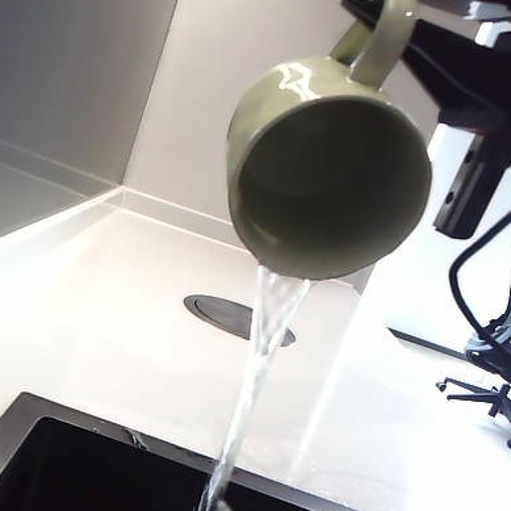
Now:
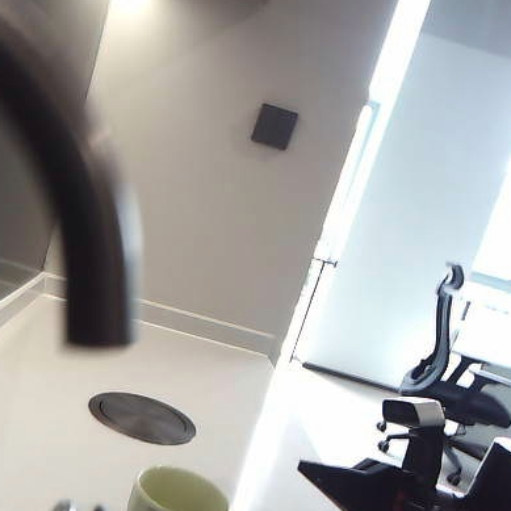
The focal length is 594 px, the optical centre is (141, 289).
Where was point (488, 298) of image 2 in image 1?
out of view
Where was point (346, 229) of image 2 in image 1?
hidden
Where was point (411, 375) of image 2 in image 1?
[479, 335]
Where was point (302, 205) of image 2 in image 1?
hidden
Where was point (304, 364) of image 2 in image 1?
hidden
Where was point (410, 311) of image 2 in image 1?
[481, 271]
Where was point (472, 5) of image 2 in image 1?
out of view
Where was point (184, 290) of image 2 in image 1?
hidden
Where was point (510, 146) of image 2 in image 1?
out of view
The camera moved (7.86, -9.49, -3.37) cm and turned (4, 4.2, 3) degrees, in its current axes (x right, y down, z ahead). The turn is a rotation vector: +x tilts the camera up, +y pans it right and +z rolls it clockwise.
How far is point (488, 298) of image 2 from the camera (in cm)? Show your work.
In image 1: out of view, so can't triangulate
Depth ≈ 385.5 cm
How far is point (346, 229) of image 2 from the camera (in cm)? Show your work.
In image 1: hidden, so can't triangulate
Depth ≈ 376.8 cm
